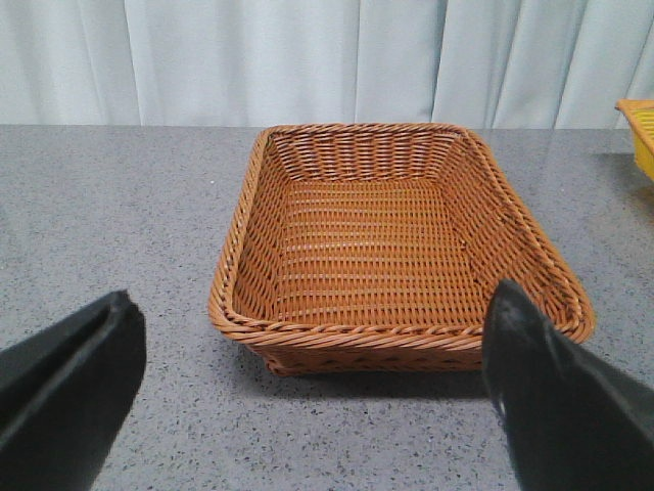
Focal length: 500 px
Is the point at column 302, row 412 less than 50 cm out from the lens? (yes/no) yes
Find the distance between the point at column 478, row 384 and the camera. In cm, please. 34.6 cm
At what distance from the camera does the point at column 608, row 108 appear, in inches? 29.5 in
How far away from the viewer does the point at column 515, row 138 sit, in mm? 733 mm
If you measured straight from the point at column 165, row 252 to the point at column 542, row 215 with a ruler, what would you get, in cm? 39.3 cm
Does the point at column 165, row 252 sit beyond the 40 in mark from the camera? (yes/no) no
